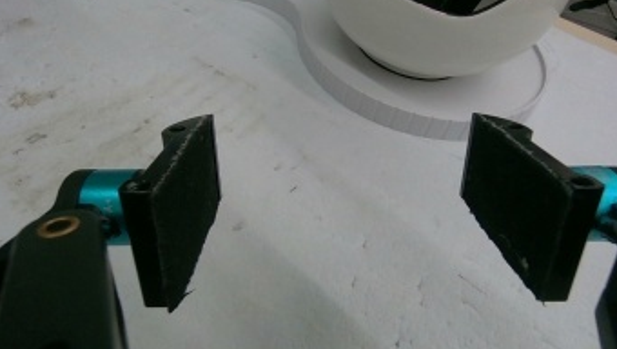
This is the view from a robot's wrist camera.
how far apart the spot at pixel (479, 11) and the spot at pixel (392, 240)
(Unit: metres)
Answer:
0.108 metres
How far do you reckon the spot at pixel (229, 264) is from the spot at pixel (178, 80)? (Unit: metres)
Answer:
0.120 metres
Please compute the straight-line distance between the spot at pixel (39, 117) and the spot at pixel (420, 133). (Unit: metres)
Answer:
0.200 metres
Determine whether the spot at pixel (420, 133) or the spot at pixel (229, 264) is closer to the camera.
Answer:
The spot at pixel (229, 264)
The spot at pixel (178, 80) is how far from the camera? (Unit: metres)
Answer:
0.227 metres
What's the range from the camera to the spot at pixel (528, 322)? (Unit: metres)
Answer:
0.161 metres
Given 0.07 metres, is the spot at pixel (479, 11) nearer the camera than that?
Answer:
No
